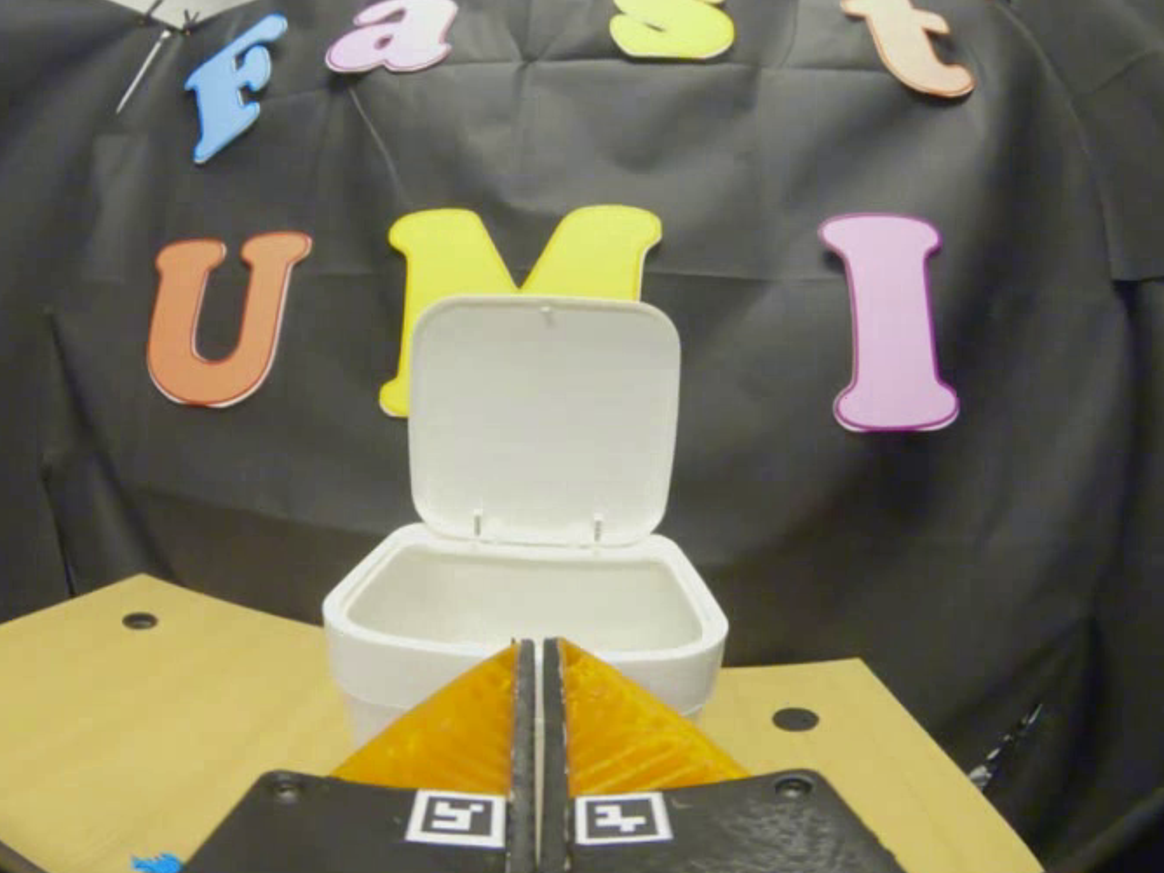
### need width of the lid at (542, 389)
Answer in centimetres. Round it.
It measures about 18 cm.

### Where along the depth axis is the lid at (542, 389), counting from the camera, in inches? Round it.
15 in or so.

